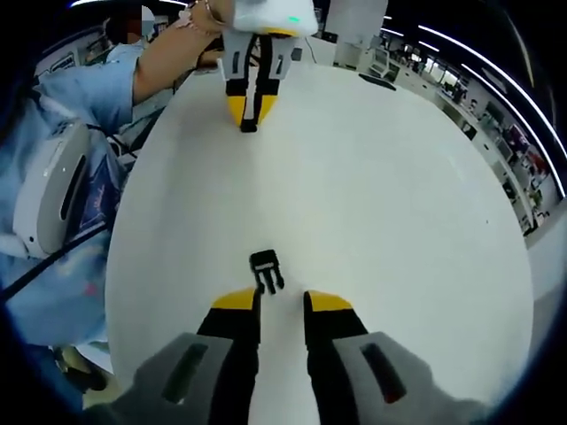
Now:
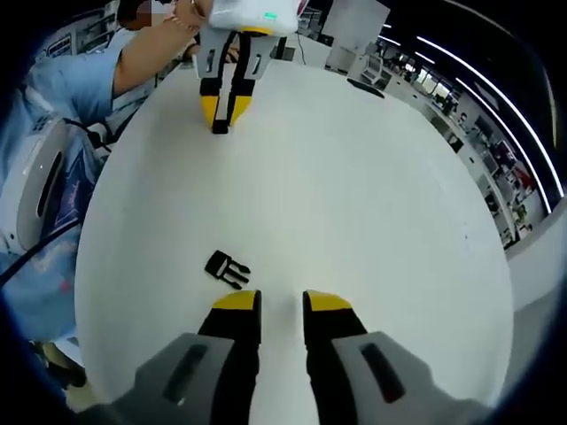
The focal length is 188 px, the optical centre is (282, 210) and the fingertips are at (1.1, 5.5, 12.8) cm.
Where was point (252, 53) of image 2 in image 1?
[275, 54]
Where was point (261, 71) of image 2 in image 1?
[285, 70]
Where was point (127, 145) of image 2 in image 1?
[154, 148]
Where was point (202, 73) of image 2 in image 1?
[228, 75]
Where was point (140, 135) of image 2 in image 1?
[167, 137]
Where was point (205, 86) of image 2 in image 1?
[232, 87]
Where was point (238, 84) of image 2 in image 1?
[263, 84]
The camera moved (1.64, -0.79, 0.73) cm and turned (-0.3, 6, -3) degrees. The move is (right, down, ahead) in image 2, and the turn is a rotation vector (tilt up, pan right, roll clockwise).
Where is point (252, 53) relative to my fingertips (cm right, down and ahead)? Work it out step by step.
Same point in image 1: (275, 54)
Lens distortion: too large to triangulate
Estimated depth ≈ 15.0 cm
Right of the camera ≈ -3.2 cm
Down from the camera ≈ -17.2 cm
Offset = (right, down, depth) - fingertips = (-3.2, -17.2, 15.0) - (1.1, 5.5, 12.8) = (-4.3, -22.7, 2.2) cm
If I closed now, would that point be between the fingertips? no
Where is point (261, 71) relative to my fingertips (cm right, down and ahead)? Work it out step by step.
Same point in image 1: (285, 70)
Lens distortion: too large to triangulate
Estimated depth ≈ 17.2 cm
Right of the camera ≈ -2.4 cm
Down from the camera ≈ -16.1 cm
Offset = (right, down, depth) - fingertips = (-2.4, -16.1, 17.2) - (1.1, 5.5, 12.8) = (-3.5, -21.6, 4.4) cm
If I closed now, would that point be between the fingertips? no
